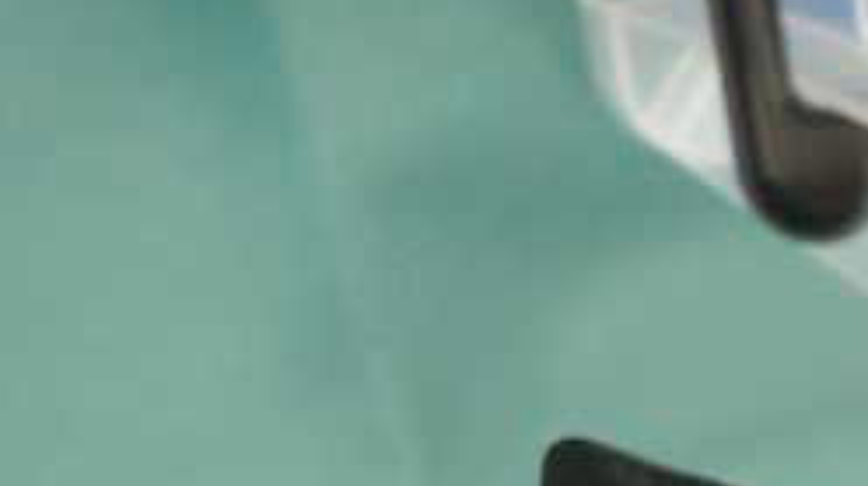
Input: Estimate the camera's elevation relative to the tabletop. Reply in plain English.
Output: The camera is at 0.379 m.
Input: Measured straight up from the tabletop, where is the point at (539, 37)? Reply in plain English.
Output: Its height is 0.000 m.
